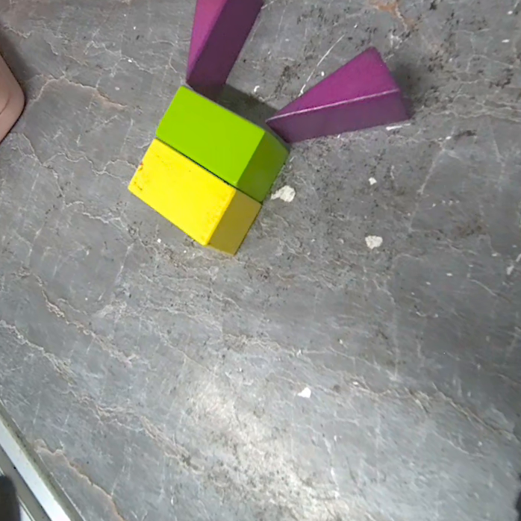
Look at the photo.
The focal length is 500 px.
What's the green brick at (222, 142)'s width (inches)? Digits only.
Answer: 1.1
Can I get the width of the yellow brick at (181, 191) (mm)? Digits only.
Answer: 29
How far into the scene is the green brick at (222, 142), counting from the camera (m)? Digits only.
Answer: 0.246
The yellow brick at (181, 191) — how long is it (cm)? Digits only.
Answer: 6.5
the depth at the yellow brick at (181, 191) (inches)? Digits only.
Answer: 9.8
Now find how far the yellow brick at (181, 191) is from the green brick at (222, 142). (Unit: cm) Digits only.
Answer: 3.0
